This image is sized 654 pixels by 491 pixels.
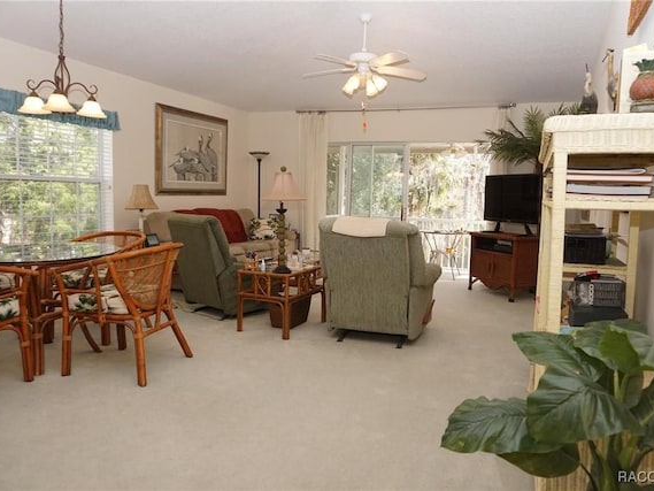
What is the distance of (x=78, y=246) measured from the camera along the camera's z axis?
3.56 m

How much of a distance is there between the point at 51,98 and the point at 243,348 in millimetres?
2028

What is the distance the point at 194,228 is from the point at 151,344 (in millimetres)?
997

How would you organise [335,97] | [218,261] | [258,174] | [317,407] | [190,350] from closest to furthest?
[317,407] → [190,350] → [218,261] → [335,97] → [258,174]

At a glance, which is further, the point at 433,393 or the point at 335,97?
the point at 335,97

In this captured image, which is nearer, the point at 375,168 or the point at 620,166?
the point at 620,166

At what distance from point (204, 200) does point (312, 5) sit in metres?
4.09

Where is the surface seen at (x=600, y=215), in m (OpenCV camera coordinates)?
(2.17, -0.24, 3.93)

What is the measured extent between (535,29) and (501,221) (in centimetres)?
285

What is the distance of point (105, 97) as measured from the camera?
5.39m

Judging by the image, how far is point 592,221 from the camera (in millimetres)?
4378

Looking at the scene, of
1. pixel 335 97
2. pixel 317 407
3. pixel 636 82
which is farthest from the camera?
pixel 335 97

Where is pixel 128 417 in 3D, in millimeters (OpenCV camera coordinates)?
(-989, 858, 2510)

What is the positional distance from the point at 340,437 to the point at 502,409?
53.6 inches

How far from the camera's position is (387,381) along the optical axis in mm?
3066

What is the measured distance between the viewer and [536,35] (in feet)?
13.1

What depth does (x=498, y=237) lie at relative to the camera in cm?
592

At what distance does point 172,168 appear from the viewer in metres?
6.43

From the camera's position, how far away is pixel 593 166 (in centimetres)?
217

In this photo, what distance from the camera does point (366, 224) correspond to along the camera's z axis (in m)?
3.48

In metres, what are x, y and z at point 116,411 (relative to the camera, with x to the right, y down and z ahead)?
(-1.08, 0.85, 2.59)

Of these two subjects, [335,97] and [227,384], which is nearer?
[227,384]

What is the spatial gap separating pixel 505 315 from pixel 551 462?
406cm
